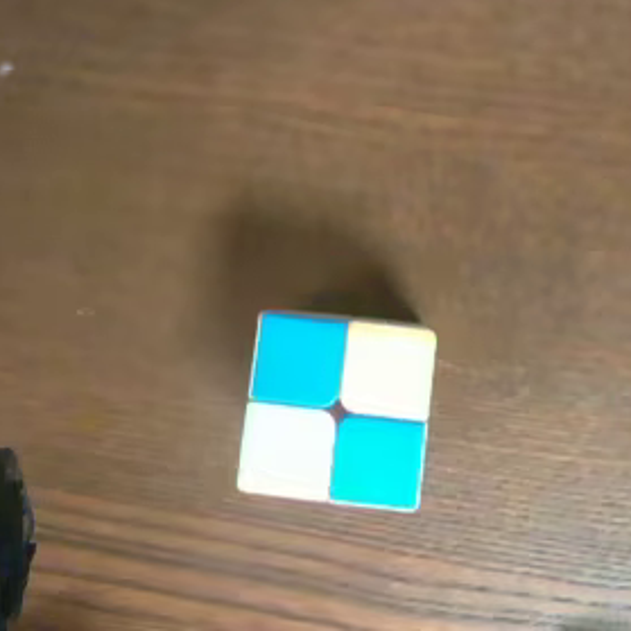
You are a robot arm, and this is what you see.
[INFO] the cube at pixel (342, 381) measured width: 0.049 m
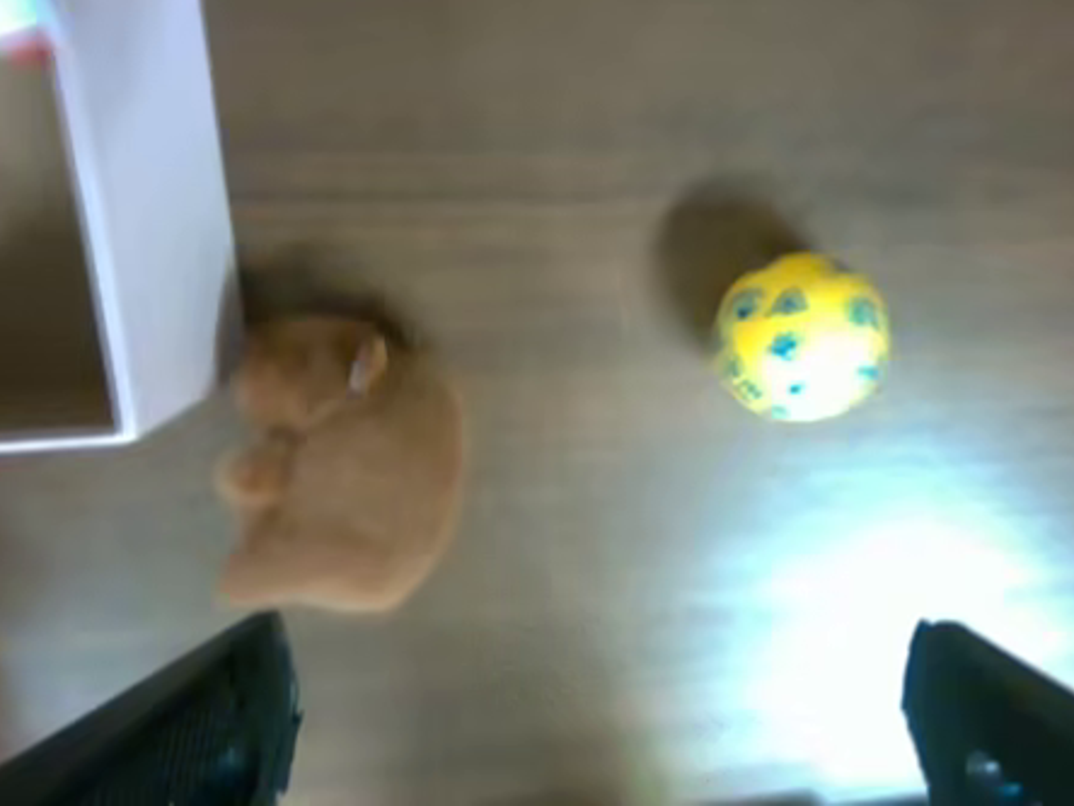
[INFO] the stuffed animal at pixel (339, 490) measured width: 0.081 m
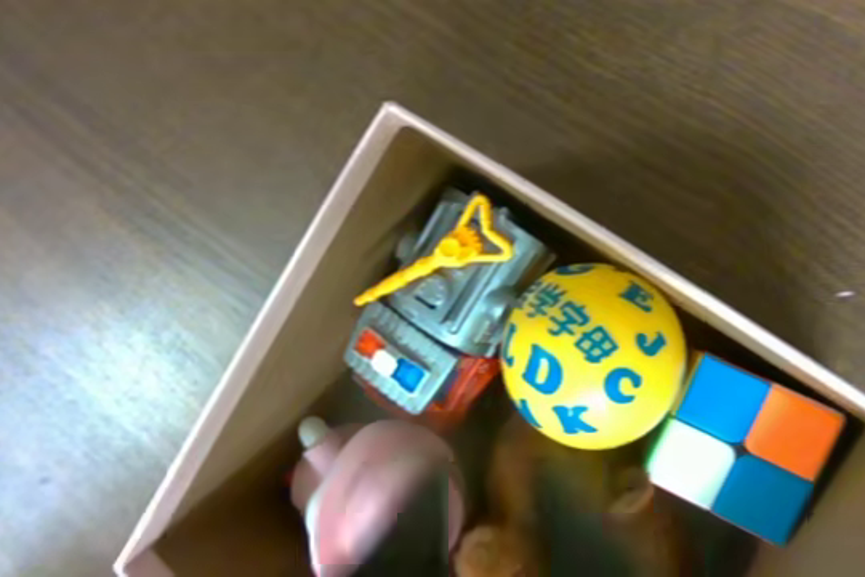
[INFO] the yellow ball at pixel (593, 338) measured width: 0.059 m
